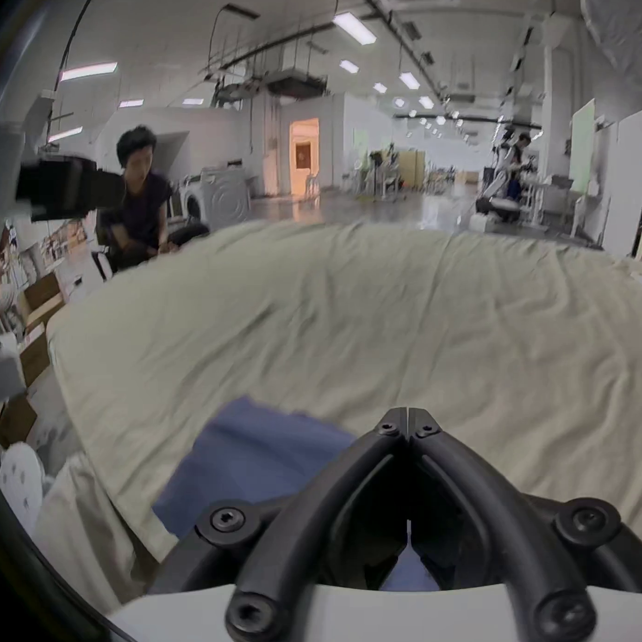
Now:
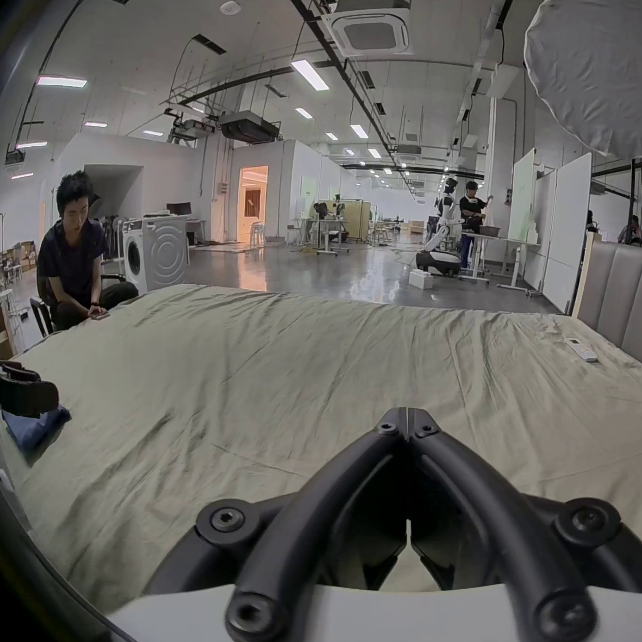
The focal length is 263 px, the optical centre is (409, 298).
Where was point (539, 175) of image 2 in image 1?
[598, 127]
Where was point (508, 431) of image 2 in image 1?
[595, 327]
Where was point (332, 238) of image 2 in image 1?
[388, 185]
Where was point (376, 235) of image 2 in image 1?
[431, 184]
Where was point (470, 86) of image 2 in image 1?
[522, 36]
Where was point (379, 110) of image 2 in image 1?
[428, 60]
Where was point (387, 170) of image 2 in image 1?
[440, 119]
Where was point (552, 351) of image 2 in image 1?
[622, 280]
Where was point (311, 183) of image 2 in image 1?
[363, 135]
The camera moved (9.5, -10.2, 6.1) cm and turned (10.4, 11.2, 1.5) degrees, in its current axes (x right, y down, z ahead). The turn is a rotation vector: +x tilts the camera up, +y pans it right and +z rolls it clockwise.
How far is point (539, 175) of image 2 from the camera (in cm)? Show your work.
Same point in image 1: (598, 127)
Lens distortion: too large to triangulate
Depth by eye ≈ 366.6 cm
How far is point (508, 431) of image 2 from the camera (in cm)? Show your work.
Same point in image 1: (595, 327)
Lens distortion: too large to triangulate
Depth by eye ≈ 39.3 cm
